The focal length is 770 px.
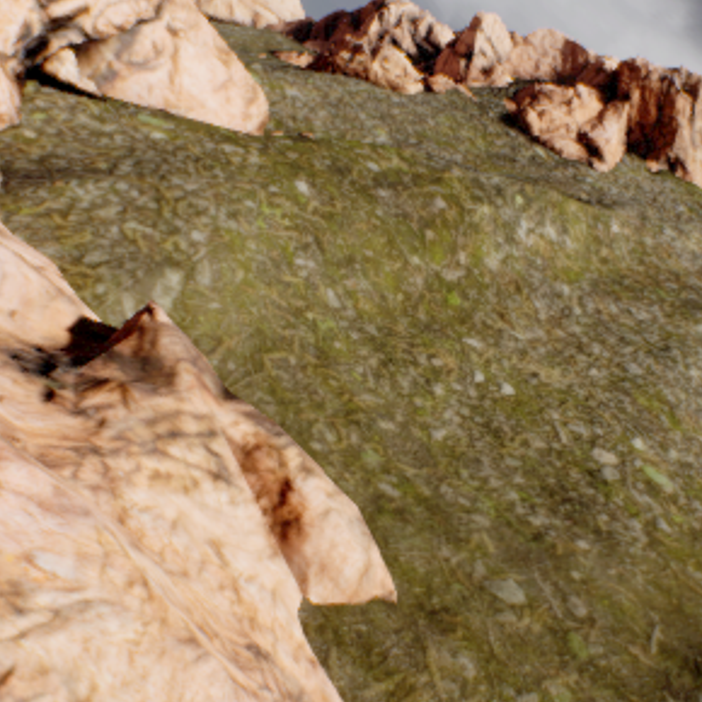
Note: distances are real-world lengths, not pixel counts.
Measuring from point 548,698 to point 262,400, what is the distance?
46.2 ft

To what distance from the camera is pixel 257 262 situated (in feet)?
111

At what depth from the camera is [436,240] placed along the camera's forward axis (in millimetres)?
43701

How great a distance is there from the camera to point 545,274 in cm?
4787

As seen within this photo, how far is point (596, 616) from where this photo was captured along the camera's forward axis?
23549 mm

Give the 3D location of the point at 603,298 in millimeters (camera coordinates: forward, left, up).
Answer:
(49407, -16907, 3417)

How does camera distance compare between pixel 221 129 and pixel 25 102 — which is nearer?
pixel 25 102

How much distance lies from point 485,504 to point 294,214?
17.3 m

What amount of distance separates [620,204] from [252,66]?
114ft

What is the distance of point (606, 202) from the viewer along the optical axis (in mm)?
67172

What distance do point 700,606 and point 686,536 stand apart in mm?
4779

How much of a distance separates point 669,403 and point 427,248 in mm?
15984

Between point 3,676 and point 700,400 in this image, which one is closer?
point 3,676

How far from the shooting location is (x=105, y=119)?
128 ft

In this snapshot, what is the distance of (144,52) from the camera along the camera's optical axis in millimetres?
42900

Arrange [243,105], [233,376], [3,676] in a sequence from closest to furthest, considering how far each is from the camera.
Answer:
[3,676] → [233,376] → [243,105]

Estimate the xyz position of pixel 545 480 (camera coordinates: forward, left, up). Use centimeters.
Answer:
(3097, -819, -535)

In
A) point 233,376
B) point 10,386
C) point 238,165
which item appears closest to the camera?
point 10,386

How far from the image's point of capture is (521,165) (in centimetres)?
7139

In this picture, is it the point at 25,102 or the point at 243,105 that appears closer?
the point at 25,102

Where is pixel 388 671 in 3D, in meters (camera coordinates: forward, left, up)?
(18.69, -1.03, -7.84)

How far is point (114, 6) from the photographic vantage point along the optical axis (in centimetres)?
4006

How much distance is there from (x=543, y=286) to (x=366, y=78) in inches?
1529
